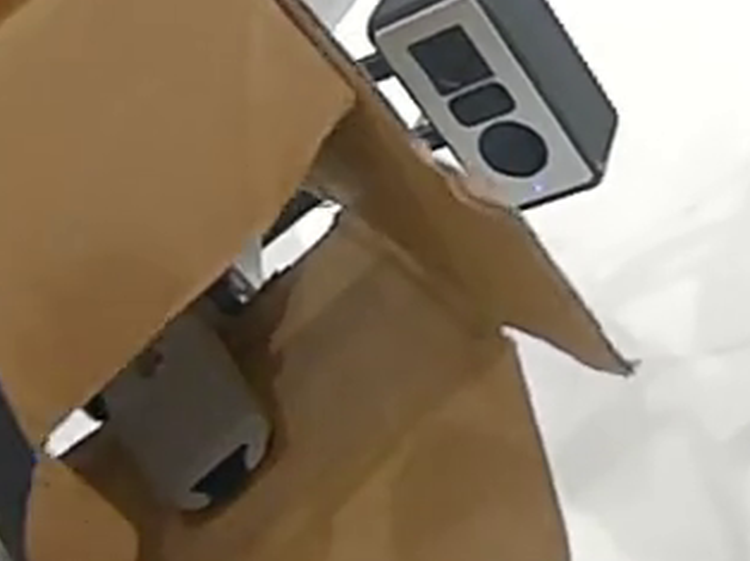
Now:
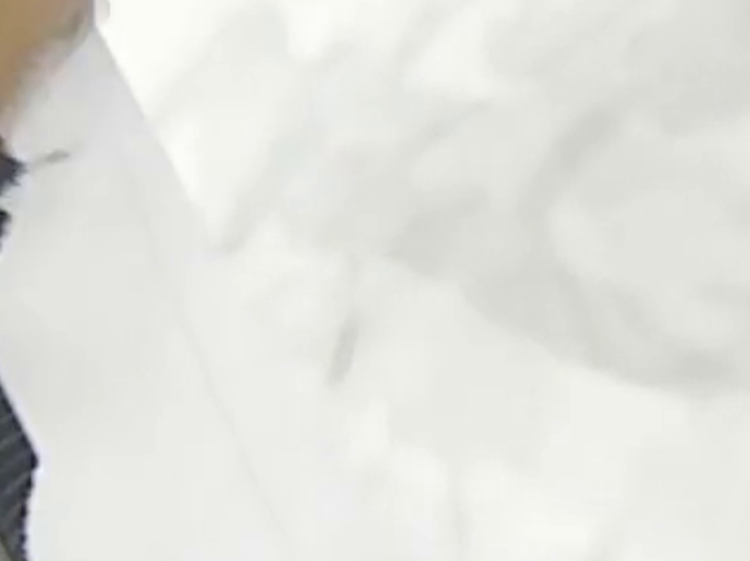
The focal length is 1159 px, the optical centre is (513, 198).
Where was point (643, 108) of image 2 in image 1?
out of view
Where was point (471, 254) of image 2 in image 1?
[655, 483]
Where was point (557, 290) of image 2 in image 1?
[741, 535]
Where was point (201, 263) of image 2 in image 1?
hidden
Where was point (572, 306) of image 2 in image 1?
out of view
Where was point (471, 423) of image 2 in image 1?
out of view
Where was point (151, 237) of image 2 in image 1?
hidden
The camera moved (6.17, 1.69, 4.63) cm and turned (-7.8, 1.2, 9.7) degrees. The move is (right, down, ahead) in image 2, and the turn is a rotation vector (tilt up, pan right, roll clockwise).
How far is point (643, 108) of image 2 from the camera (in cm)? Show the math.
Same point in image 1: out of view, so can't triangulate
Depth: about 31.1 cm
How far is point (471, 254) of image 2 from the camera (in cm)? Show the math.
Same point in image 1: (655, 483)
Lens distortion: small
Corrected for the turn = (655, 483) rotated by (7.8, -1.2, -9.7) degrees = (659, 295)
Parallax in x = 659 - 471 = 188 px
Pixels from centre = 659 - 513 = 146 px
Depth = (focal length * move right - pixels from centre * move ahead) / parallax = (1159 * 6.17 - 146 * 4.63) / 188 = (7151.03 - 675.98) / 188 = 6475.05 / 188 = 34.4 cm
